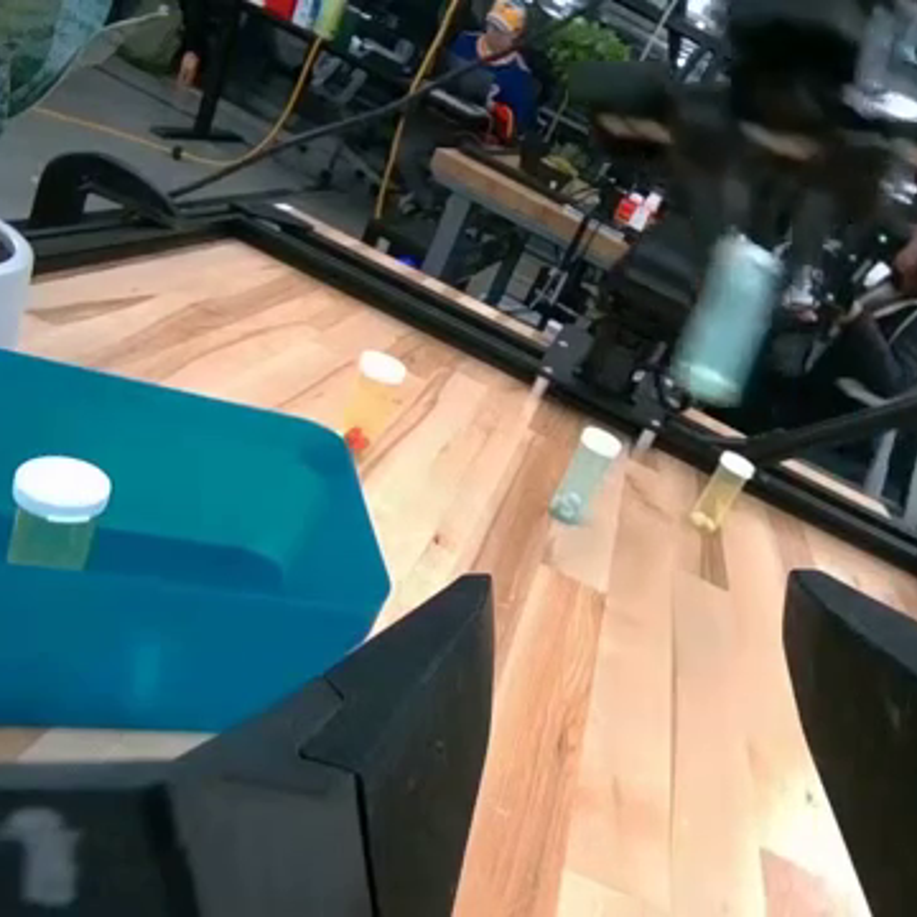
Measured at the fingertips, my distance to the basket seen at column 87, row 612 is 206mm.
